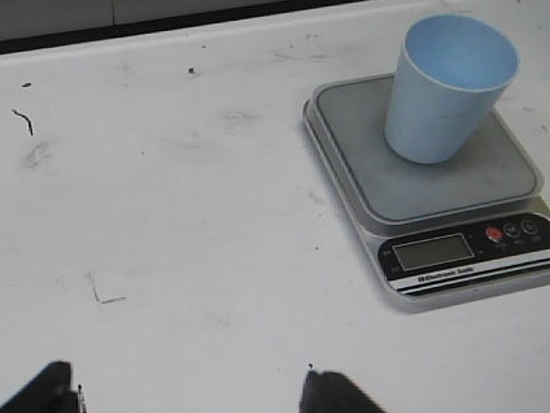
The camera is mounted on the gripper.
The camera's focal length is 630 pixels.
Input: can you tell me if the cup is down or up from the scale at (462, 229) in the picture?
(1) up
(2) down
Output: 1
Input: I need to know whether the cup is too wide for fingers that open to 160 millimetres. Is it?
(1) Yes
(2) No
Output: 2
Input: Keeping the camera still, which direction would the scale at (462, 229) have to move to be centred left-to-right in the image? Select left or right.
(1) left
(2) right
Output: 1
